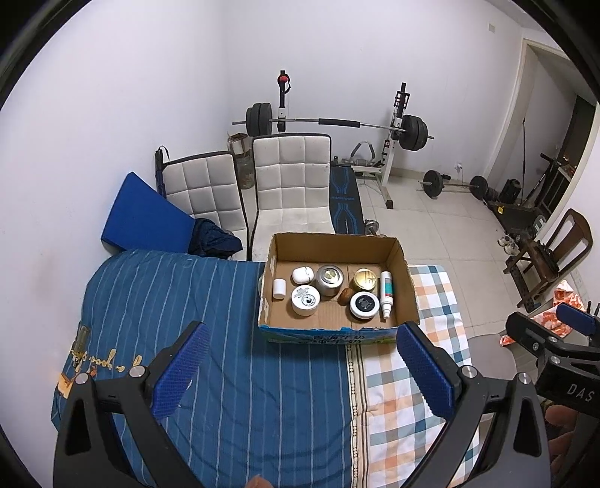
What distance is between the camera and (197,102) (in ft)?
3.95

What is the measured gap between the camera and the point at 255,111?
1589 mm

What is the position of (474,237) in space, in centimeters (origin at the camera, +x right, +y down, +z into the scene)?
(180.2, -18.6, 187.3)

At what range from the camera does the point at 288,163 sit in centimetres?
115.8

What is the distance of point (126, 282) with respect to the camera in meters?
0.60

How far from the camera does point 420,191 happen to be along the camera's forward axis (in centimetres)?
227.7

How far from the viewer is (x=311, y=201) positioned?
1.31m

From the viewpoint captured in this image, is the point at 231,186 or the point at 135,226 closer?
the point at 135,226

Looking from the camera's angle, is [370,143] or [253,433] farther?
[370,143]

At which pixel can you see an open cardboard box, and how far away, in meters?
[400,261], 0.565 meters

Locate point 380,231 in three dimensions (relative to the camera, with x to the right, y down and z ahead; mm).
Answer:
(678, -205, 1850)

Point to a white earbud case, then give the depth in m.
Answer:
[302, 275], 0.634 m

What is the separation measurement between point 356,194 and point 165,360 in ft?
6.30

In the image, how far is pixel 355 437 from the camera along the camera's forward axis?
0.39 m

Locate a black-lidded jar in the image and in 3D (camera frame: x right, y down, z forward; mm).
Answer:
[363,304], at (163, 124, 562)

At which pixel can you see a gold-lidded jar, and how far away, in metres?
(365, 279), 0.602 metres

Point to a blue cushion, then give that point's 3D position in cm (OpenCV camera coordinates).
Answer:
(144, 216), at (-65.7, -16.8, 81.3)

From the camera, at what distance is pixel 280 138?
106.8 cm

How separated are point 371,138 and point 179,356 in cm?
241.6

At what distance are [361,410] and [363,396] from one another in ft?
0.11

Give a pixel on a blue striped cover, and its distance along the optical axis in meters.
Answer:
(168,300), 0.589 meters

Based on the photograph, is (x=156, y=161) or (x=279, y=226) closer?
(x=156, y=161)

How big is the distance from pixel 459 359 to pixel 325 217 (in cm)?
99.4
